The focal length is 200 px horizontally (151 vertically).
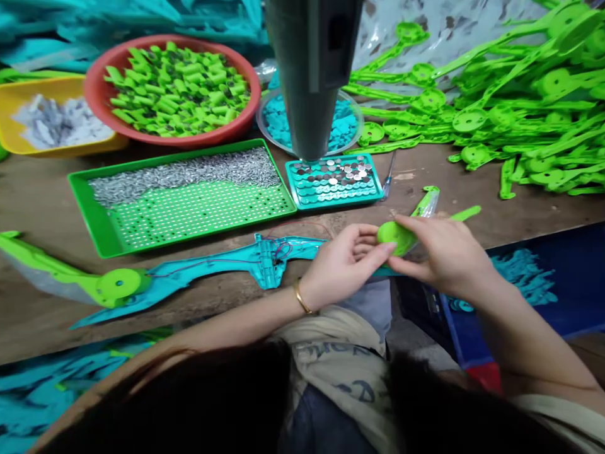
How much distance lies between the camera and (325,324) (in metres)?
0.328

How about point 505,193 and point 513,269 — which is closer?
point 505,193

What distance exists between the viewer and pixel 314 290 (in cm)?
19.3

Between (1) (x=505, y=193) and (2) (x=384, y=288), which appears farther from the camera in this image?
(2) (x=384, y=288)

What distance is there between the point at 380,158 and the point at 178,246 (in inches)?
14.22

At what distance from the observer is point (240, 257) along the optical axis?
0.998 feet

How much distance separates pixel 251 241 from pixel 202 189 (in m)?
0.122

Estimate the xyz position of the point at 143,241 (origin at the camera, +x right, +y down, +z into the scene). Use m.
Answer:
(-0.215, 0.027, 0.317)

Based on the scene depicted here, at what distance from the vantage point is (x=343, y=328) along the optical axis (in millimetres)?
330

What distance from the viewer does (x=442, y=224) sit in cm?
19.3

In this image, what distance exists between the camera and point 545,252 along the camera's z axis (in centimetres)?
62.7

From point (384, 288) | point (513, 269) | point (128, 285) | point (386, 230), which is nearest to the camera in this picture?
point (386, 230)

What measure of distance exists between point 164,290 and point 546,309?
3.607 ft

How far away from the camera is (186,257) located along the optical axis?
12.59 inches

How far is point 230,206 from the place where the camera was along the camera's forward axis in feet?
1.035

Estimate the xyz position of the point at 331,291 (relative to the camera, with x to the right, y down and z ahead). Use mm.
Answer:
(29, 81, 188)

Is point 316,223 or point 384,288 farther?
point 384,288

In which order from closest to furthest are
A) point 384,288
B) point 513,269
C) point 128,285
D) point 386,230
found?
point 386,230 → point 128,285 → point 384,288 → point 513,269

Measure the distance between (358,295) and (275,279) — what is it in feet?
0.686

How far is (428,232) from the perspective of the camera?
0.609 ft

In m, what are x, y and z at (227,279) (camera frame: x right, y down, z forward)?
(-0.105, 0.101, 0.314)

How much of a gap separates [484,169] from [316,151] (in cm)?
34.7

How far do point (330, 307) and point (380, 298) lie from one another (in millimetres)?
129
